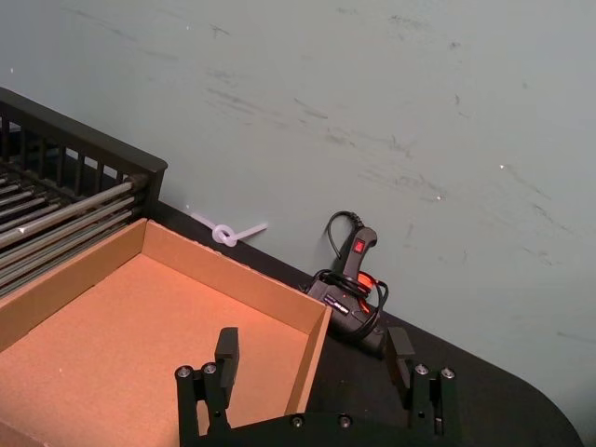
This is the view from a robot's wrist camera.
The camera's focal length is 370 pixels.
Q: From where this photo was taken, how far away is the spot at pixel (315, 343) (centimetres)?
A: 30.2 cm
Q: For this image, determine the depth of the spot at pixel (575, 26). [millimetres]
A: 291 mm
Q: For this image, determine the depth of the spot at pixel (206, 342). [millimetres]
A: 304 mm
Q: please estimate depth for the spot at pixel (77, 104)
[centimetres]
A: 46.2 cm
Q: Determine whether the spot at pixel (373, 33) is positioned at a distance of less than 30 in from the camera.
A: yep
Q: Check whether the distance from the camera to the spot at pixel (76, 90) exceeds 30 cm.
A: yep
